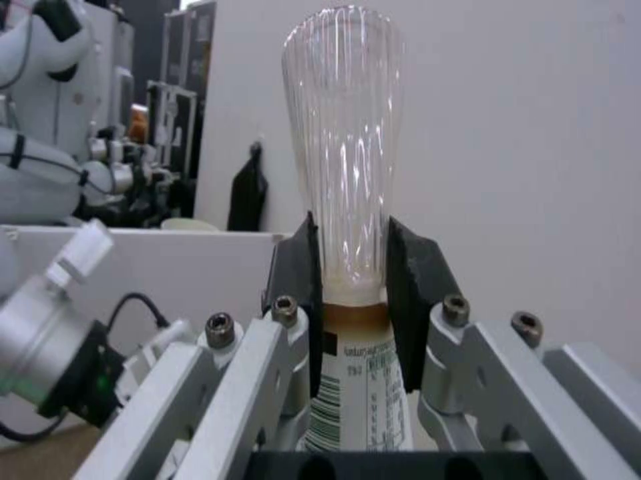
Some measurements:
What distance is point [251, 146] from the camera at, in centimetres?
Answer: About 160.0 centimetres
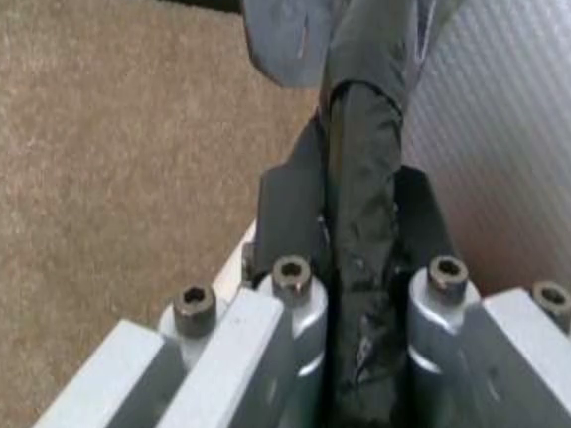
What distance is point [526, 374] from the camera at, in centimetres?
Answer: About 7.1 centimetres
